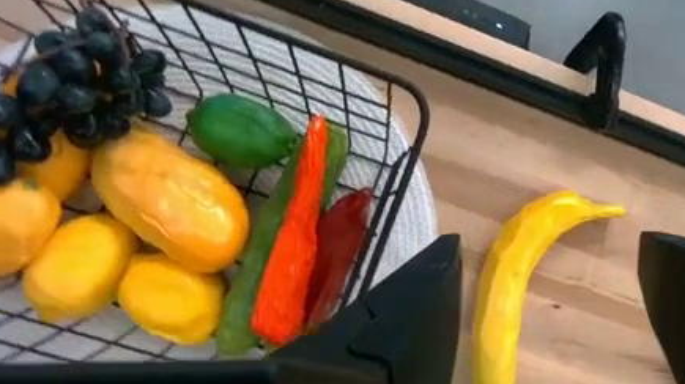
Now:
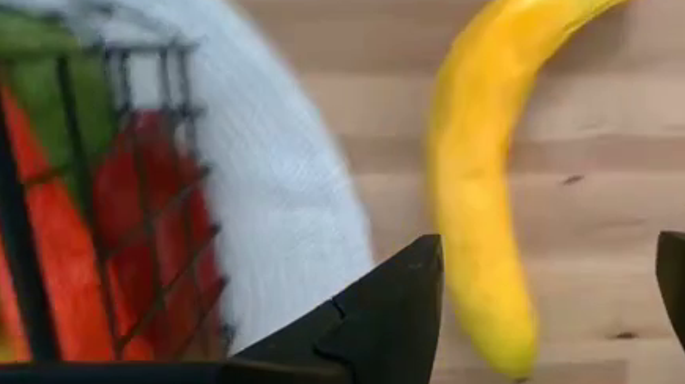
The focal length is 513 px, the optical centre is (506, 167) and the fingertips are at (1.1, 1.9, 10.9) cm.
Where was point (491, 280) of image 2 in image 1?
[501, 340]
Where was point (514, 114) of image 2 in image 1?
[540, 254]
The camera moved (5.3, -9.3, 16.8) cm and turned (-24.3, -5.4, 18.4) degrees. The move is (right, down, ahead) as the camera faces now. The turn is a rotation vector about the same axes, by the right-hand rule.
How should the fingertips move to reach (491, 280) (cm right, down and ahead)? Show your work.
Match in image 1: (501, 340)
Lens distortion: small
Corrected for the turn = (501, 340) rotated by (24.3, 5.4, -18.4) degrees = (567, 105)
Disparity in y = 105 - 280 = -175 px
Pixels from centre = 105 - 167 = -62 px
Depth = (focal length · move down - pixels from centre · move ahead) / disparity = (513 · (-9.3) - (-62) · 16.8) / (-175) = (-4770.9 - (-1041.6)) / (-175) = -3729.3 / (-175) = 21.3 cm
Right of the camera = (x - centre x) · depth / focal length = (491 - 506) · 21.3 / 513 = -0.6 cm
Down from the camera = (y - centre y) · depth / focal length = (280 - 167) · 21.3 / 513 = 4.7 cm
From the fingertips = (right, down, depth) - fingertips = (-0.6, 4.7, 21.3) - (1.1, 1.9, 10.9) = (-1.7, 2.8, 10.4) cm
If I closed now, would that point be between the fingertips? no
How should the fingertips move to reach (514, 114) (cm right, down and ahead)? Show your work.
Match in image 1: (540, 254)
Lens distortion: small
Corrected for the turn = (540, 254) rotated by (24.3, 5.4, -18.4) degrees = (581, 12)
Disparity in y = 12 - 114 = -102 px
Pixels from centre = 12 - 167 = -155 px
Depth = (focal length · move down - pixels from centre · move ahead) / disparity = (513 · (-9.3) - (-155) · 16.8) / (-102) = (-4770.9 - (-2604)) / (-102) = -2166.9 / (-102) = 21.2 cm
Right of the camera = (x - centre x) · depth / focal length = (514 - 506) · 21.2 / 513 = 0.3 cm
Down from the camera = (y - centre y) · depth / focal length = (114 - 167) · 21.2 / 513 = -2.2 cm
From the fingertips = (right, down, depth) - fingertips = (0.3, -2.2, 21.2) - (1.1, 1.9, 10.9) = (-0.8, -4.1, 10.3) cm
If I closed now, would that point be between the fingertips? no
